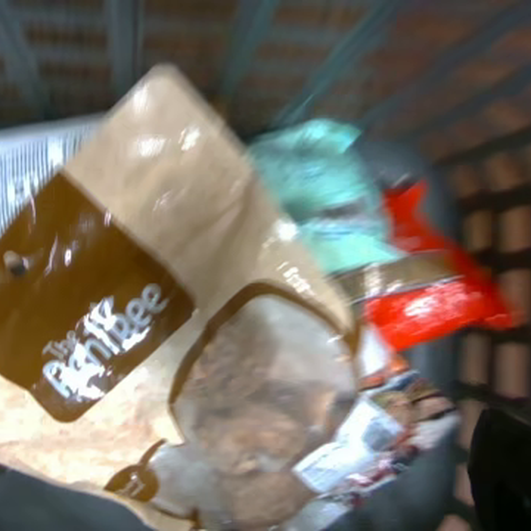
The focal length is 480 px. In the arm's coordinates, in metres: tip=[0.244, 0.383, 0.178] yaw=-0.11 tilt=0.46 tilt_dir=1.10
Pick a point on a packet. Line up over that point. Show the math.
Packet: at (134, 347)
Where the gripper would land: (170, 355)
Gap right in the picture: about -0.012 m
Gap up in the picture: about 0.003 m
Picture right, in the arm's axes = (cos(yaw), sin(yaw)) = (cos(-0.11), sin(-0.11)) = (0.994, -0.110)
Picture up, in the arm's axes = (-sin(yaw), cos(yaw)) = (0.110, 0.994)
Move = gap right * picture right + gap up * picture up = -0.012 * (0.994, -0.110) + 0.003 * (0.110, 0.994) = (-0.012, 0.004) m
Goal = tip + move = (0.244, 0.383) + (-0.012, 0.004) = (0.232, 0.387) m
Length of the move = sqrt((-0.012)^2 + 0.004^2) = 0.013 m
Lined up before the move (within 0.02 m)? 0.013 < 0.02, so yes
